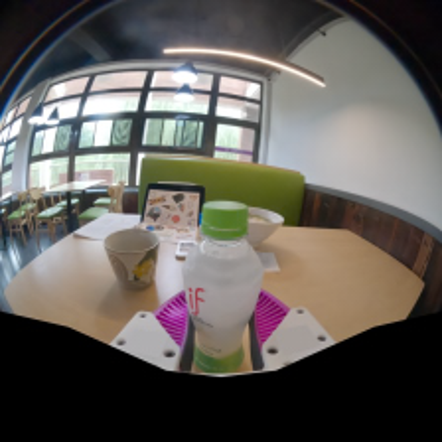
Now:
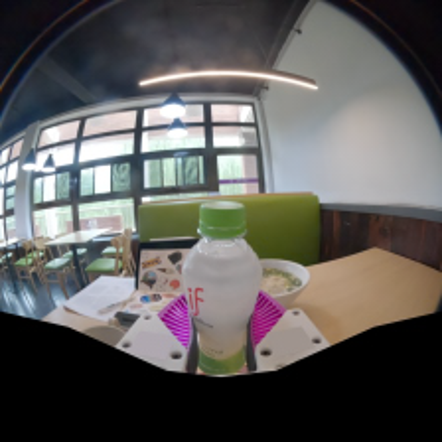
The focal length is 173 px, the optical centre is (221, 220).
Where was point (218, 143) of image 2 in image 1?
[220, 112]
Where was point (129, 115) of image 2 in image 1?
[138, 75]
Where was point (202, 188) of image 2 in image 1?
[197, 151]
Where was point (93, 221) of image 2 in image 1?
[86, 174]
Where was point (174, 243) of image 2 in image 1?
[178, 187]
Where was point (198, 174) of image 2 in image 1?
[196, 138]
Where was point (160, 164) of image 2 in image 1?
[161, 124]
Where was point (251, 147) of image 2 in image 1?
[252, 121]
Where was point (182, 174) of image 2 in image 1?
[181, 136]
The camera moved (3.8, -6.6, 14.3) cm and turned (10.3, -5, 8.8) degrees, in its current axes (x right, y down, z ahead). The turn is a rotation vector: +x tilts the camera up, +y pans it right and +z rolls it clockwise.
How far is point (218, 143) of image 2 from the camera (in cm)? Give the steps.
In image 1: (220, 112)
Lens distortion: too large to triangulate
Depth by eye ≈ 293.9 cm
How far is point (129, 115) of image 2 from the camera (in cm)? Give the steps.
In image 1: (138, 75)
Lens distortion: too large to triangulate
Depth by eye ≈ 254.9 cm
